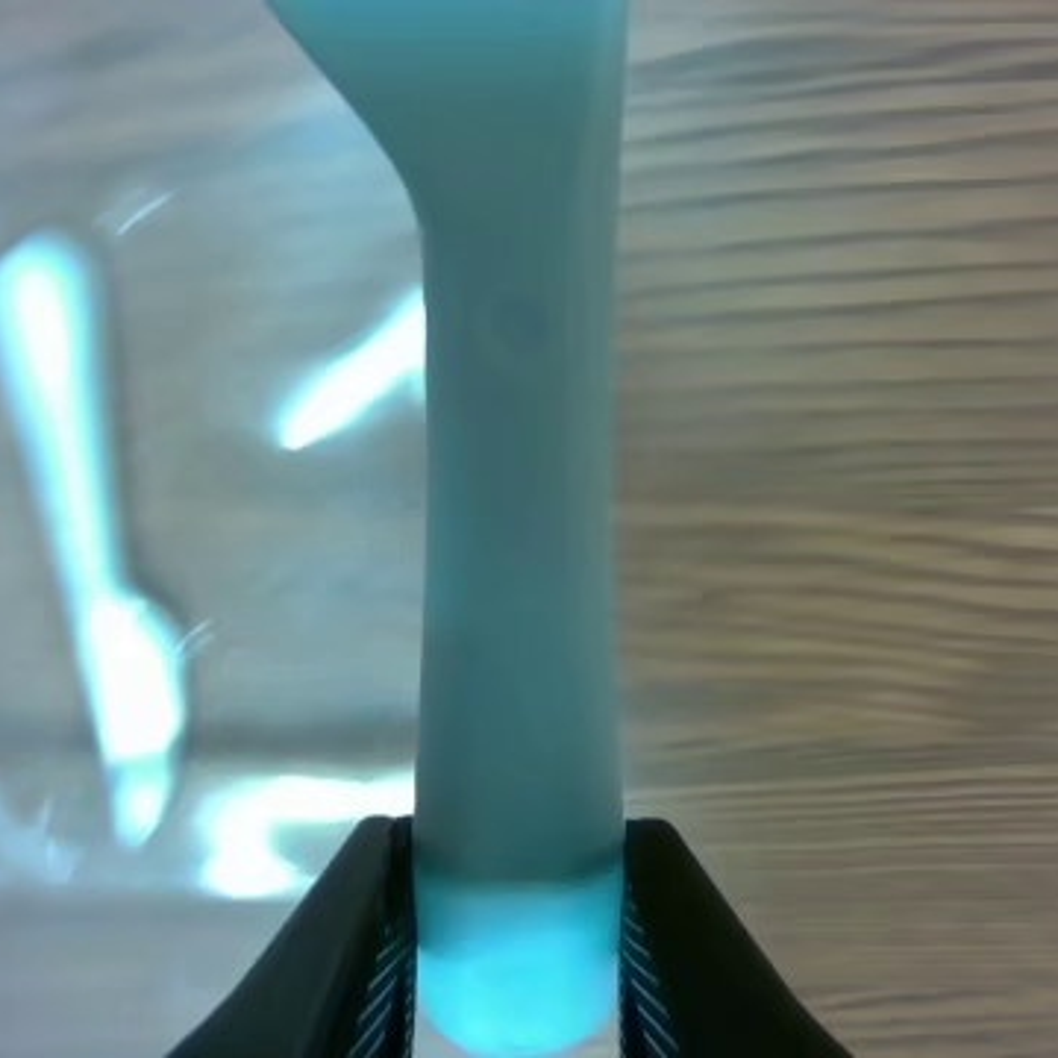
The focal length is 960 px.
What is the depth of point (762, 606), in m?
0.273
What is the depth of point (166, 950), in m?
0.311
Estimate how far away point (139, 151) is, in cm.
24.3
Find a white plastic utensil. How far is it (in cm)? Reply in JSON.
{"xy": [39, 298], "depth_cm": 25.2}
